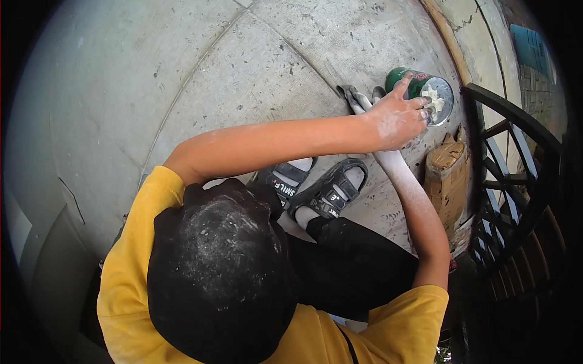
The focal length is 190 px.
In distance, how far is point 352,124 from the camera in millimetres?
211

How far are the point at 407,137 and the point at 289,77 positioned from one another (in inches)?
10.49

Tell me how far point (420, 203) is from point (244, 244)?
0.33m

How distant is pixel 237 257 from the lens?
90 millimetres

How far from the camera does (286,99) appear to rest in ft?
1.28

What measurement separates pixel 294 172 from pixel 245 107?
0.627 feet

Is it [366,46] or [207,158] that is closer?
[207,158]

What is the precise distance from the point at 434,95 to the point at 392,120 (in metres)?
0.15

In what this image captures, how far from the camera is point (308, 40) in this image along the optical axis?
1.009 ft

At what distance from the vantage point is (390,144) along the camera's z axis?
0.23 meters

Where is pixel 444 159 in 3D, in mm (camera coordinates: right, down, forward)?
(433, -50, 384)

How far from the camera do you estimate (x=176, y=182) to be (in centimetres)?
15.4

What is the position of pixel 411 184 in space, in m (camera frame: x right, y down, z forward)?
(0.235, 0.015, 0.306)

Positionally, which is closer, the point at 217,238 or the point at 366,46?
the point at 217,238

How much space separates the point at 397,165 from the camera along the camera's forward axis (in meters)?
0.33

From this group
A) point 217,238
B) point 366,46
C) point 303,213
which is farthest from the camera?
point 303,213

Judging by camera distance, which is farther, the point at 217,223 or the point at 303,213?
the point at 303,213

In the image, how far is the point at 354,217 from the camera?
62.5 centimetres

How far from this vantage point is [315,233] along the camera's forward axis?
1.533ft

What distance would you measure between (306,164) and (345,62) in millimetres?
259

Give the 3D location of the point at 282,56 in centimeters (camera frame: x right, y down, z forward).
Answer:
(-1.6, -25.3, 33.1)

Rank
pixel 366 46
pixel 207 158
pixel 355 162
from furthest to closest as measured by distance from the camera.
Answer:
pixel 355 162 → pixel 366 46 → pixel 207 158

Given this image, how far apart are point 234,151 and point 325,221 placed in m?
0.32
